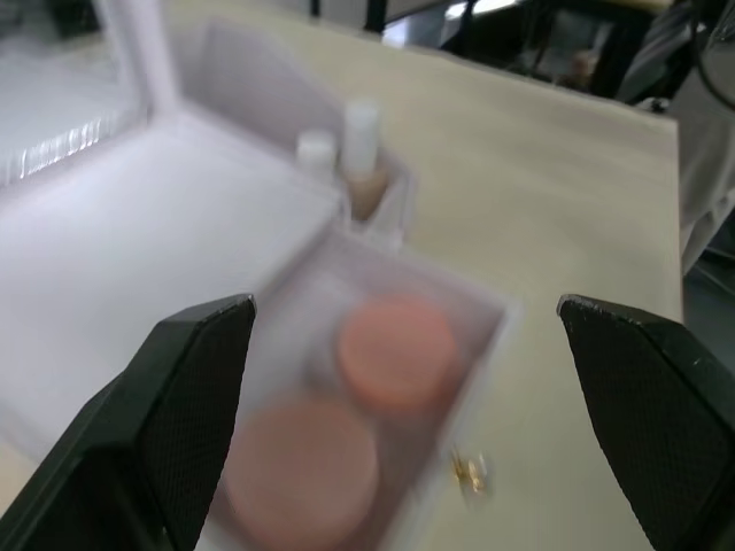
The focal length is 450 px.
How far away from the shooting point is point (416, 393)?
0.186m

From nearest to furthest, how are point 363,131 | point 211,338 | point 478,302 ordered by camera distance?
point 211,338 < point 478,302 < point 363,131

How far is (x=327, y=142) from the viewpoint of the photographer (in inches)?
10.80

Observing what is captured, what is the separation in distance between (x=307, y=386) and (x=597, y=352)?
0.141 m

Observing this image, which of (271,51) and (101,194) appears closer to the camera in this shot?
(101,194)

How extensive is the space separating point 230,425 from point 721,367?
8.0 centimetres

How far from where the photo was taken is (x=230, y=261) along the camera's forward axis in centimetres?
19.2

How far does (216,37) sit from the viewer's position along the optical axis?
12.95 inches

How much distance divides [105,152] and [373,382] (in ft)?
0.588

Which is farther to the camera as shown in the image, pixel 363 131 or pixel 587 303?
pixel 363 131

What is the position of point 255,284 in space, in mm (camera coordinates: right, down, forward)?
(-45, 4, 183)

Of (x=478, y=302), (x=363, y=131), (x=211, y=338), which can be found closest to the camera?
(x=211, y=338)

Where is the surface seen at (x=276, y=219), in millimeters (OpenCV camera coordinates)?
(-43, -25, 212)

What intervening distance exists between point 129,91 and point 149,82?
0.046ft

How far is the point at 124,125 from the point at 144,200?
0.053 meters

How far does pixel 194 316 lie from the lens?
0.079 metres

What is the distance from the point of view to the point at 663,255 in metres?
0.399

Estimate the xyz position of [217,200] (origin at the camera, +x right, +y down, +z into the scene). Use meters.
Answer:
(-0.072, -0.035, 0.218)

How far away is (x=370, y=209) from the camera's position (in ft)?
1.068

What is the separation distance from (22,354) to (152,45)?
0.527 ft

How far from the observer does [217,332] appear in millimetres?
78

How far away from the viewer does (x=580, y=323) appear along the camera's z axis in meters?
0.093

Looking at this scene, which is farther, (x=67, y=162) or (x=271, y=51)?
(x=271, y=51)
